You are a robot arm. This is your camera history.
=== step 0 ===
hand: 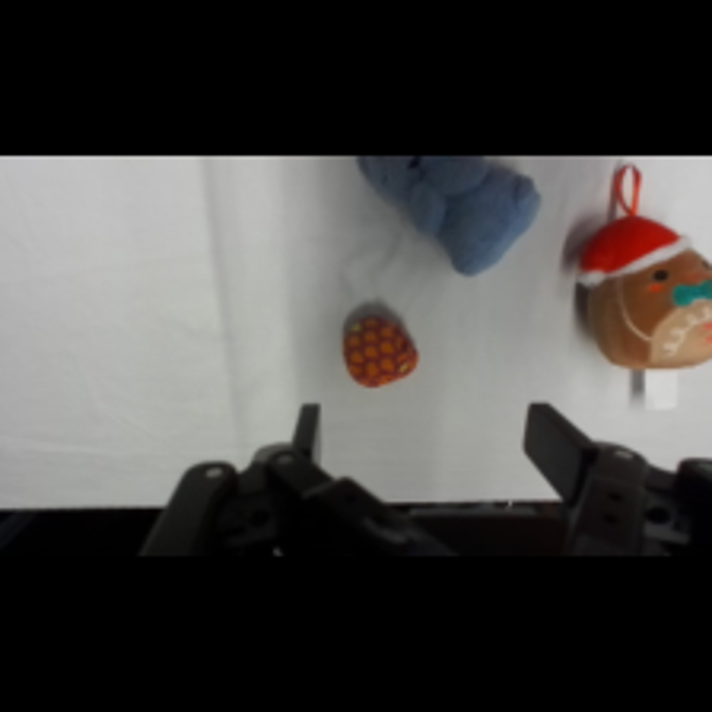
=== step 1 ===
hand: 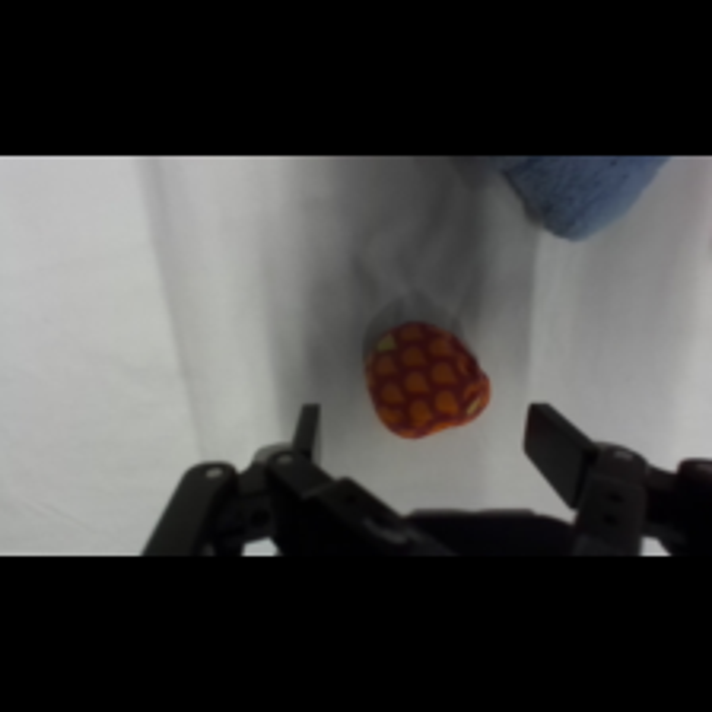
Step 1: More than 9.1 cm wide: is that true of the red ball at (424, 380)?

no

